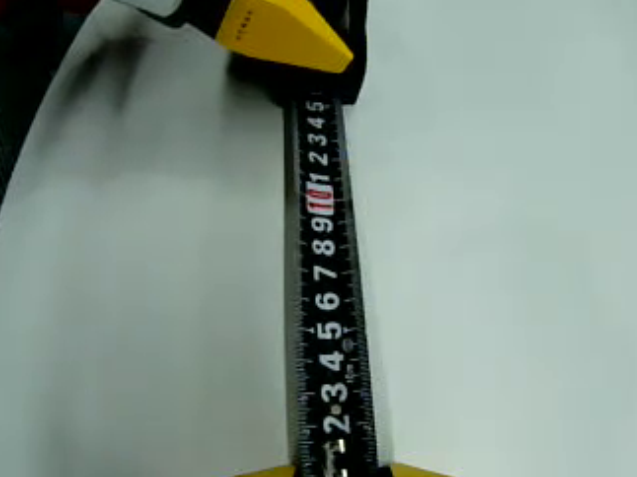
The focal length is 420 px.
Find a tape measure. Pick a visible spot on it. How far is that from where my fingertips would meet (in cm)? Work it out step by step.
Where the fingertips would meet: pixel (355, 448), depth ≈ 12.5 cm
Tape measure: pixel (334, 422), depth ≈ 11.2 cm
Ahead = object depth − fingertip depth = 11.2 − 12.5 = -1.3 cm
Right of the fingertips ≈ -0.7 cm
Down from the fingertips ≈ -1.5 cm
Straight-line distance = √(ahead² + right² + down²) = √((-1.3)² + (-0.7)² + (-1.5)²) = 2.1 cm
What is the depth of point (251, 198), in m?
0.162
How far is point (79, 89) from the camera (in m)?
0.193
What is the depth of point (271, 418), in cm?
13.1
